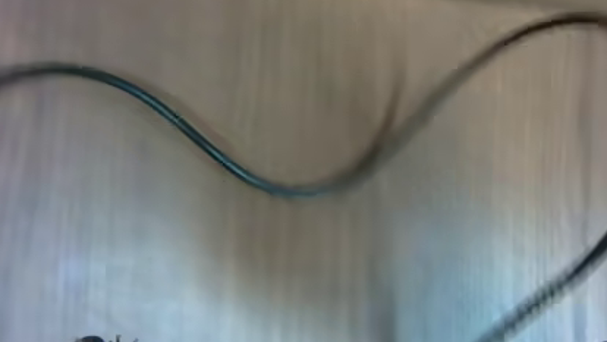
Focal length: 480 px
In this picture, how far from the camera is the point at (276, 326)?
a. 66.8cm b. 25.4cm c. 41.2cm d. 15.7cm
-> b
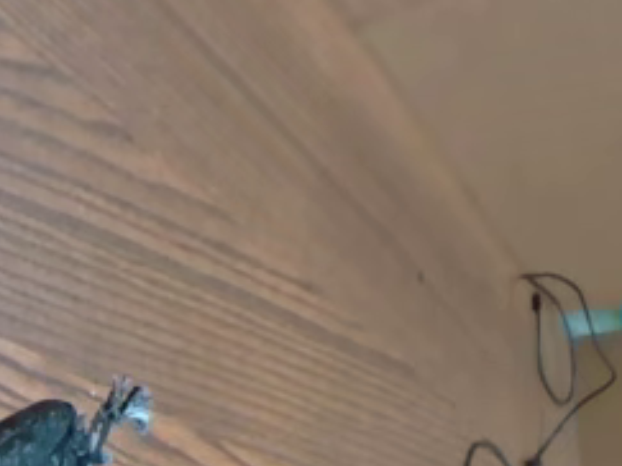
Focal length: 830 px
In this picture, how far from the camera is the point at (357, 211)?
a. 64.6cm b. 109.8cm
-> a
